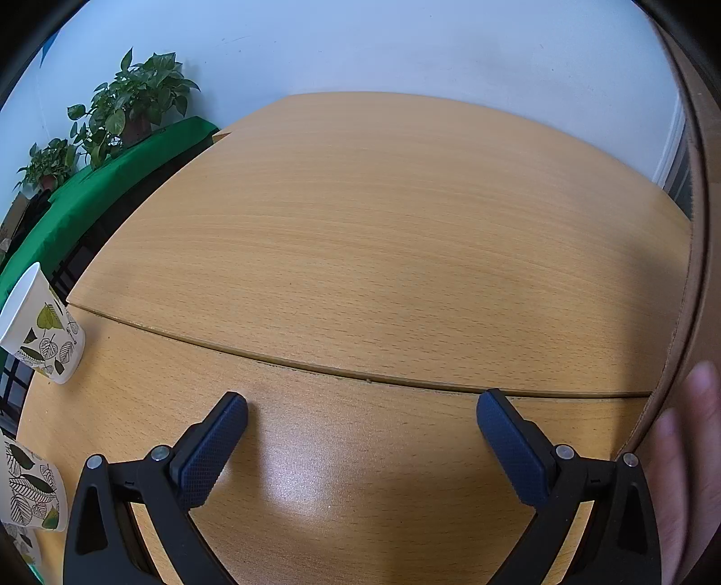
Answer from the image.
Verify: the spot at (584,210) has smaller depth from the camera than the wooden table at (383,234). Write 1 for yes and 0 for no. 0
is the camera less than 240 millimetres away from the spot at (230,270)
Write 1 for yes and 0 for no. 1
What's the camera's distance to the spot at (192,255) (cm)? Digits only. 16.7
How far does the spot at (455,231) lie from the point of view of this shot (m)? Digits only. 0.177
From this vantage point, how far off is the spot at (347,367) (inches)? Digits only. 4.7
